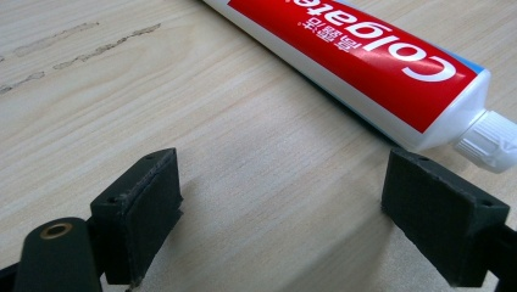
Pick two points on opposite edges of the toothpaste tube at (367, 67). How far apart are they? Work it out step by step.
Actual size: about 3.6 cm
Opposite edges: (349, 106), (388, 23)
Apparent size = sqrt((388 - 349)^2 + (106 - 23)^2) = 92 px
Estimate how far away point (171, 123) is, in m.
0.121
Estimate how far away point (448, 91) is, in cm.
8.8
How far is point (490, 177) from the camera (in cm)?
10.9
